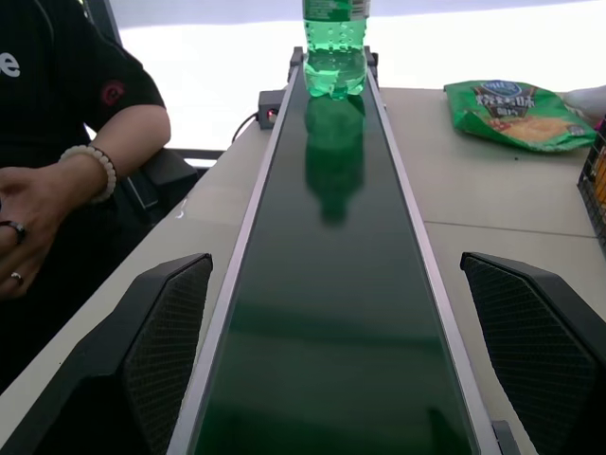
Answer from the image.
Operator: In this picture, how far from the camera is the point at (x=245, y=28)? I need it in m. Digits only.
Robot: 0.824
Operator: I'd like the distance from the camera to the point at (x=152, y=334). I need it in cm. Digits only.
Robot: 6.5
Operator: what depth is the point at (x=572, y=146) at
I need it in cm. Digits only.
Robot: 37.7
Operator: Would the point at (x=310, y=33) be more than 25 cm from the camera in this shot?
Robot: Yes.
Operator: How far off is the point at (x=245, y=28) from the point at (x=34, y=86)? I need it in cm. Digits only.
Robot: 48.4
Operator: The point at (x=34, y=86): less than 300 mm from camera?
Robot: No.
